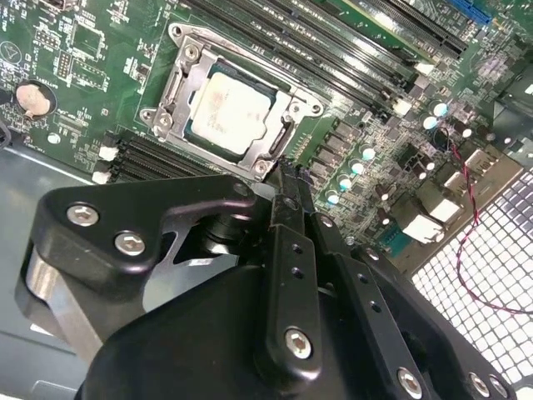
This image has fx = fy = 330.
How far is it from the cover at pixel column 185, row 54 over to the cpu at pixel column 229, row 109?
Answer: 39 millimetres.
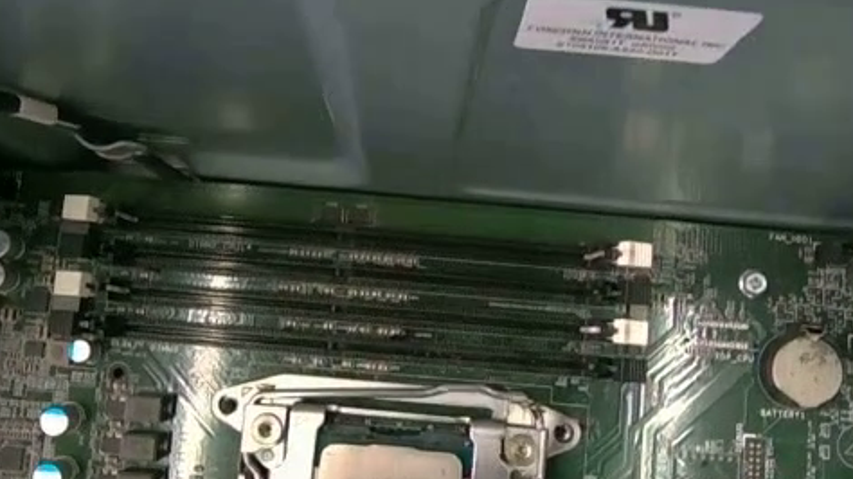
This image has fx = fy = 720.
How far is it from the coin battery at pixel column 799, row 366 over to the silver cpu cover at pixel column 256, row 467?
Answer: 152 millimetres.
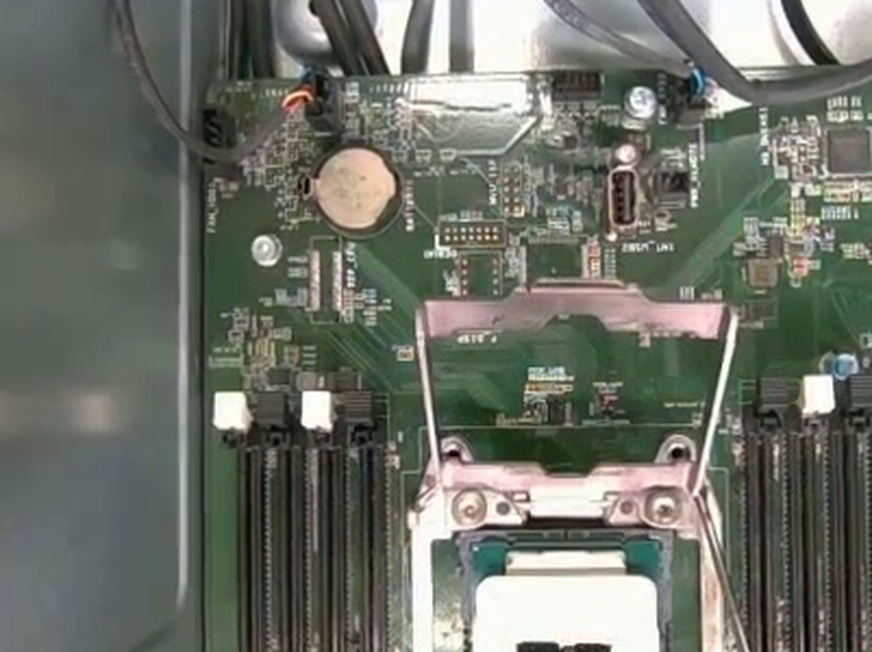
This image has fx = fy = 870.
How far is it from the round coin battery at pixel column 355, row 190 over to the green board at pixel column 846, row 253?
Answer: 122 millimetres.
